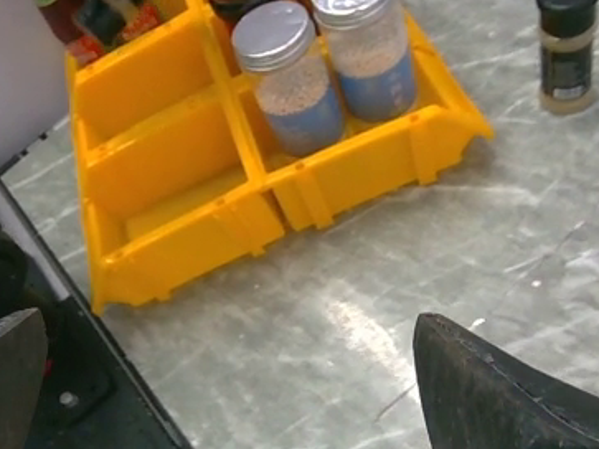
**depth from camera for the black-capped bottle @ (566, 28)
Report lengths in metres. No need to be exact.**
0.47 m

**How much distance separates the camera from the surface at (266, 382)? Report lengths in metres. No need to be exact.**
0.48 m

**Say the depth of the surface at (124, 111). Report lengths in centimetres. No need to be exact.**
66 cm

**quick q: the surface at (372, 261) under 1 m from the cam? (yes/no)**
yes

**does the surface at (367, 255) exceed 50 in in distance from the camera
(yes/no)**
no

